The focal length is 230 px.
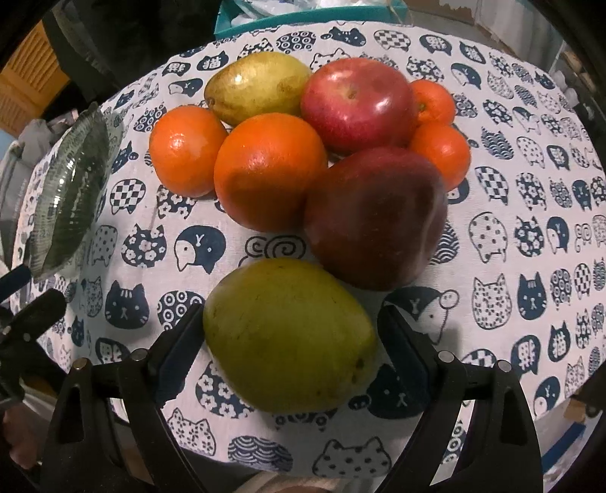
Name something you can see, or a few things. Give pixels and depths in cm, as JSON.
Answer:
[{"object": "dark red apple", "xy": [374, 215], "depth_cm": 8.0}, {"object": "brighter red apple", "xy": [356, 105], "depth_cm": 10.4}]

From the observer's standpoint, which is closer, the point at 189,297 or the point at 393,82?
the point at 393,82

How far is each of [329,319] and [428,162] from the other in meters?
0.078

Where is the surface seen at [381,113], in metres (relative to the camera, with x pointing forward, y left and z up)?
(0.101, -0.046, 0.068)

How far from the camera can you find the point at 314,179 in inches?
4.12

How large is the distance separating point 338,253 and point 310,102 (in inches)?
3.56

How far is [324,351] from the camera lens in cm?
7.4

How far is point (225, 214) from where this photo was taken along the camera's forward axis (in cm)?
15.8

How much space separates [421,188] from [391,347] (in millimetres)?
69

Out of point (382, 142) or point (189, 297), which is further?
point (189, 297)

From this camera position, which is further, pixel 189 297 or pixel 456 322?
pixel 189 297

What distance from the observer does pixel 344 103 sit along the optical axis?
0.107 metres

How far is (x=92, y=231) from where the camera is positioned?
0.539 ft

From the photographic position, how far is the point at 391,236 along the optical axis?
79mm

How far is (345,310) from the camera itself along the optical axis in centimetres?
8.3

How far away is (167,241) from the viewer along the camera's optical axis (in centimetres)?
15.6

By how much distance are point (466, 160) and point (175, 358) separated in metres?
0.182

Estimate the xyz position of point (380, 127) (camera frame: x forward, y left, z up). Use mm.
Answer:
(105, -45, 61)
